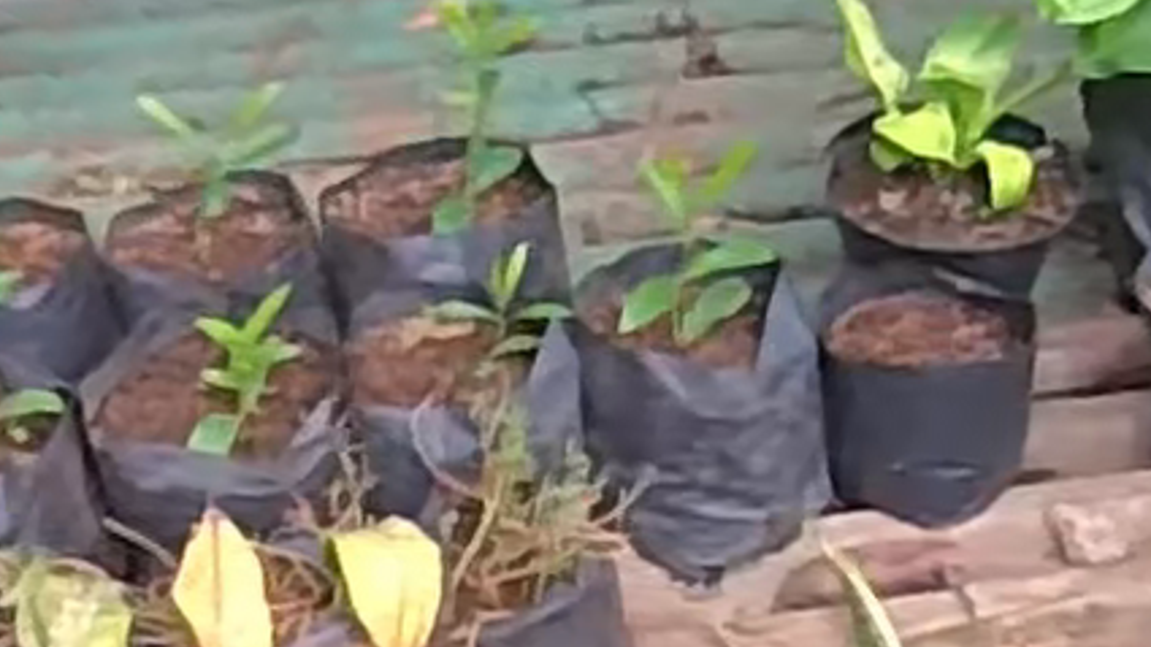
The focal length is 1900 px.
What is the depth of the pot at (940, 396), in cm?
123.5
